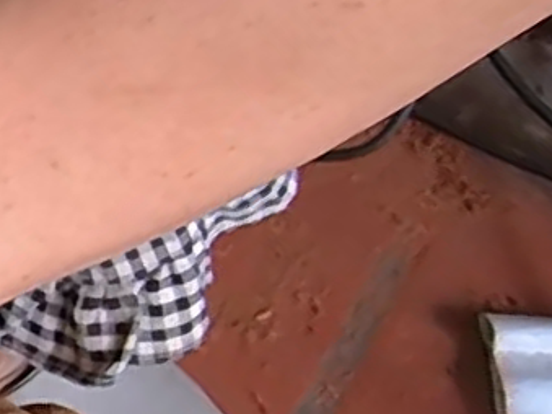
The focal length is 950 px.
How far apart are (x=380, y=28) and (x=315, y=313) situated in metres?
0.35

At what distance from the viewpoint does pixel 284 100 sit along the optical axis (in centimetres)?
16.1

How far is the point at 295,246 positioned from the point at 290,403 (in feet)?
0.30

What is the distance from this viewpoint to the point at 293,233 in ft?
1.74

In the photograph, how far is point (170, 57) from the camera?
15.5cm

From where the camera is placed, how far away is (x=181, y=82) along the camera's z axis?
0.517ft

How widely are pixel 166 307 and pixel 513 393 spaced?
26.3cm

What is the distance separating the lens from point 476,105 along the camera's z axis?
23.07 inches

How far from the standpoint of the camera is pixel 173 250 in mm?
258

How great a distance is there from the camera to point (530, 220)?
568mm

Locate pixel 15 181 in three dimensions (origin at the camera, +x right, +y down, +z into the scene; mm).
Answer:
(-46, -4, 162)

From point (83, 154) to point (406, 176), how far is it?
42.5cm

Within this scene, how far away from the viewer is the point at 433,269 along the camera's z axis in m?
0.53

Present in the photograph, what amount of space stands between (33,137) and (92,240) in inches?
0.89

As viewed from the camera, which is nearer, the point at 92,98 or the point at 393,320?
the point at 92,98

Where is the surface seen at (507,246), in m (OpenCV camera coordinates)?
(0.126, 0.020, 0.552)

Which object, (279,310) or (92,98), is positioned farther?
(279,310)

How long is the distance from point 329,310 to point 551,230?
0.481 ft

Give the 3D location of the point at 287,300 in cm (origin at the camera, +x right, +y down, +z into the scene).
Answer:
(0.4, 4.7, 50.1)

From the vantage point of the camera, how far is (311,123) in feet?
0.55
